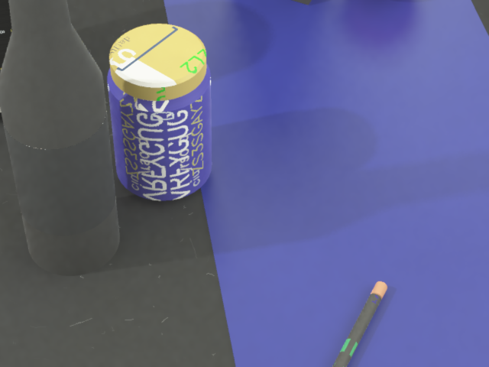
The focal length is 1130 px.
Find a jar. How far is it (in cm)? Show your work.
Position in the image: (160, 112)
Opposite edges: (154, 24), (169, 200)
Apparent size = sqrt((169 - 154)**2 + (200 - 24)**2) = 177 px
True size ~ 11.8 cm
Depth = focal length * true size / apparent size = 1130 * 11.8 / 177 = 75.3 cm
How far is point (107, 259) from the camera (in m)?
0.728
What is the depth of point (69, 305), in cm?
70.6
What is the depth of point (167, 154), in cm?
72.6
